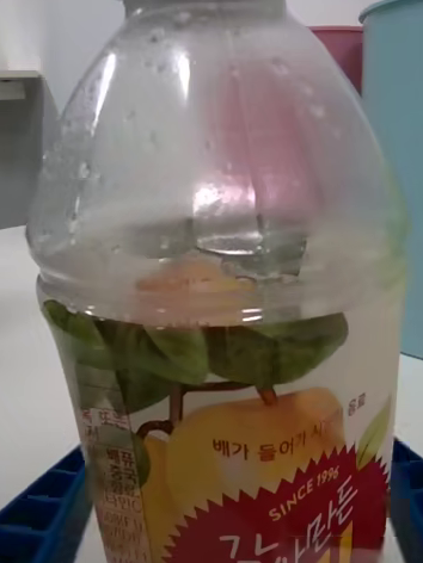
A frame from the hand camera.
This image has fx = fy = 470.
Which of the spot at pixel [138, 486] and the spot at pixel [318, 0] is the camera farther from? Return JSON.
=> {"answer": "spot at pixel [318, 0]"}
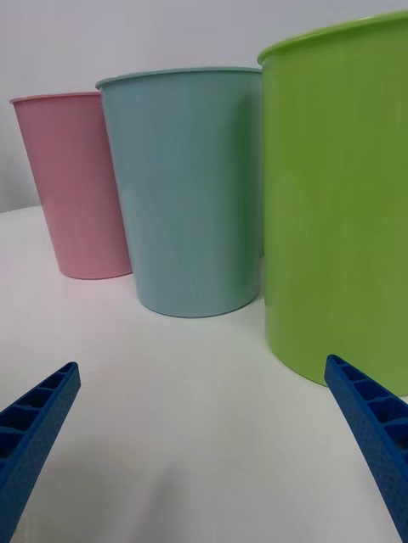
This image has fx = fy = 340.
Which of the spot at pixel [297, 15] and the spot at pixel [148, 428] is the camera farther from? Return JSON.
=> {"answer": "spot at pixel [297, 15]"}
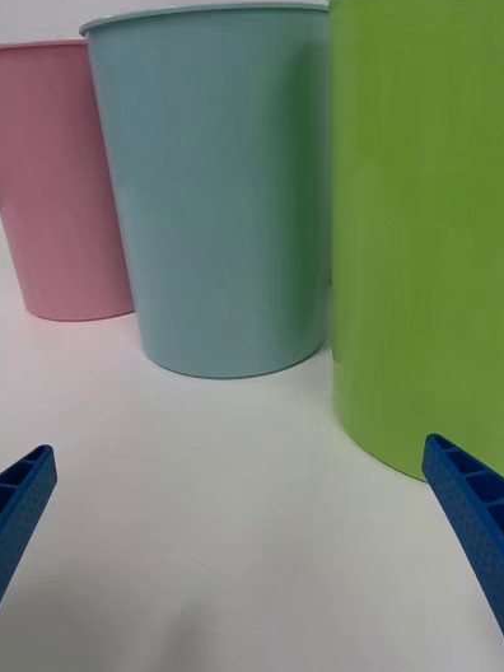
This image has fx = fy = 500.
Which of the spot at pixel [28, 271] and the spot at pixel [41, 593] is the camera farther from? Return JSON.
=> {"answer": "spot at pixel [28, 271]"}
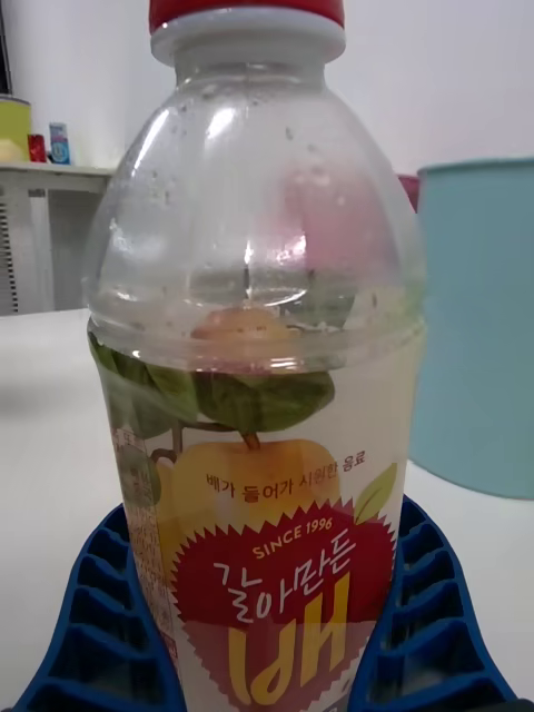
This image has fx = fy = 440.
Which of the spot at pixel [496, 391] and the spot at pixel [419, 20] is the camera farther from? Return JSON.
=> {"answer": "spot at pixel [419, 20]"}
